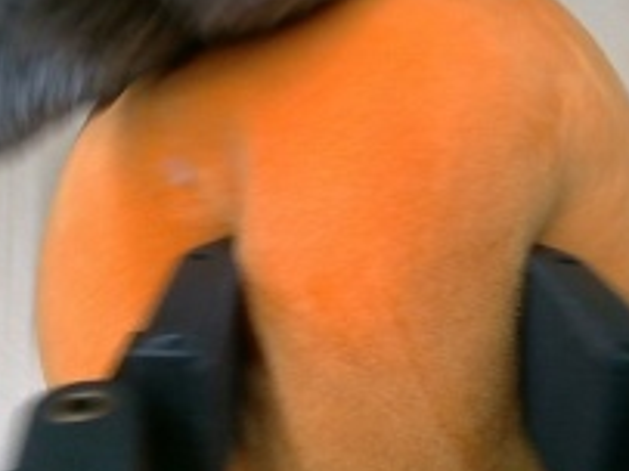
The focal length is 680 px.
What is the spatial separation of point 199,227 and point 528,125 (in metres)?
0.048

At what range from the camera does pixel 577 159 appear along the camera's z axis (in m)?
0.099

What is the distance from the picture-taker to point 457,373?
0.085 m

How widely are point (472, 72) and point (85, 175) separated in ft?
0.201

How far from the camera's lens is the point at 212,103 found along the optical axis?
0.097m

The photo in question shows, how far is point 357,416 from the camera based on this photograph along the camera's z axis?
84mm

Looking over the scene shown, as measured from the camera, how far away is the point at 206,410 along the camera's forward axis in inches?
2.69

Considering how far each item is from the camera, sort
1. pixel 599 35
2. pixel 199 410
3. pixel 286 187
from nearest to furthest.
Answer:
1. pixel 199 410
2. pixel 286 187
3. pixel 599 35

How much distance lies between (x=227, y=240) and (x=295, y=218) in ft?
0.040

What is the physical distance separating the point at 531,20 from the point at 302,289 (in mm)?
54

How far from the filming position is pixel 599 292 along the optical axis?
0.267 feet

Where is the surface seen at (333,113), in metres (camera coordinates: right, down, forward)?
(0.002, -0.017, 0.091)

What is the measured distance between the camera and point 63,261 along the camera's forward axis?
10.4 centimetres

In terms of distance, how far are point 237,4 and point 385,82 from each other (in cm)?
2.7

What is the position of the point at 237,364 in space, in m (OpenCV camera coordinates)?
(-0.010, 0.016, 0.084)

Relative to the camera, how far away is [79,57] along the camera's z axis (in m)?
0.119

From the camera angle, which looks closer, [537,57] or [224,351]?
[224,351]

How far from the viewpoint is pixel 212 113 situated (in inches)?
3.80

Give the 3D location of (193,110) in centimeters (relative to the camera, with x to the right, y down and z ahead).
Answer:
(-1.8, -1.8, 9.8)

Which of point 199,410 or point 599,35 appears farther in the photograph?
point 599,35

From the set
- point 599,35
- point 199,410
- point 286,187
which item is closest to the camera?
point 199,410

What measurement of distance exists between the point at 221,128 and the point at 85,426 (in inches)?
1.86
